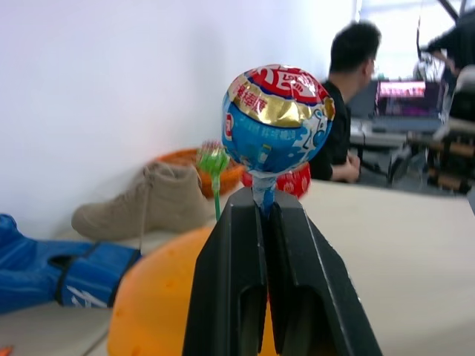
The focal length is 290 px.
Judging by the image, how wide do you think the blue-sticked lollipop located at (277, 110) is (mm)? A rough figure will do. 29 mm
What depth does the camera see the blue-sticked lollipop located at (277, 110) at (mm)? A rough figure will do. 75 mm
